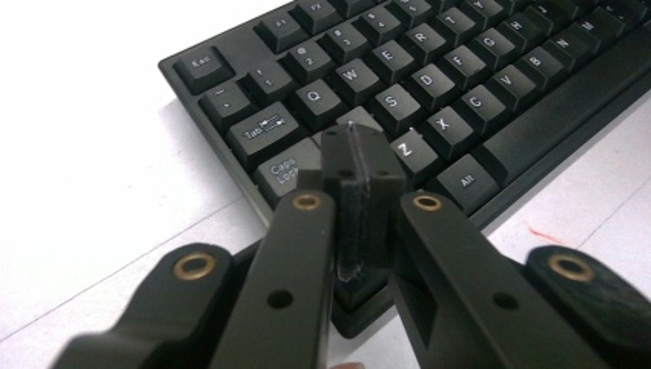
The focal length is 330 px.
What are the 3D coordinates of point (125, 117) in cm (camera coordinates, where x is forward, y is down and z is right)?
(14.2, -2.8, -8.6)

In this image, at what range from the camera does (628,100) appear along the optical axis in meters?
0.140

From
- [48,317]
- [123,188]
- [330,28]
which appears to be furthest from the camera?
[330,28]

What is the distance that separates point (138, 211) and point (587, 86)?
187mm

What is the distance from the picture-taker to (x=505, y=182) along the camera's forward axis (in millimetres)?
119

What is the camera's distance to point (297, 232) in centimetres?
6.5

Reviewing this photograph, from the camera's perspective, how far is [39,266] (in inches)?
4.48

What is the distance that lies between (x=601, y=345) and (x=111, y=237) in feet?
0.450

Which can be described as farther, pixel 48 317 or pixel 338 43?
pixel 338 43

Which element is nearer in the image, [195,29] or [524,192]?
[524,192]

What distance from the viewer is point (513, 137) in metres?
0.124

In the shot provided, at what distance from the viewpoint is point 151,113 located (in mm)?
144

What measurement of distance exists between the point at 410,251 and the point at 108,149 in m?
0.129

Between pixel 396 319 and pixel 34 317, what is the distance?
11.8cm

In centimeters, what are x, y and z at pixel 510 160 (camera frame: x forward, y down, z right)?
(12.0, -0.8, 6.8)

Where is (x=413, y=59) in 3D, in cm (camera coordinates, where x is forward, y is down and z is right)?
(13.6, -5.1, 3.7)

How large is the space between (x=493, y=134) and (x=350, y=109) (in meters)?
0.056

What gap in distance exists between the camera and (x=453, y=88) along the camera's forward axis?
0.431 ft

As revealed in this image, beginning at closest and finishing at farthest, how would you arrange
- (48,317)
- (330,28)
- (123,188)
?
(48,317), (123,188), (330,28)

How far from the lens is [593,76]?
140 millimetres

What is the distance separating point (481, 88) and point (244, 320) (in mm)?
127

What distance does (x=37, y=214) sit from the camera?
122 millimetres

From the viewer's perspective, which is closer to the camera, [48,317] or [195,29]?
[48,317]
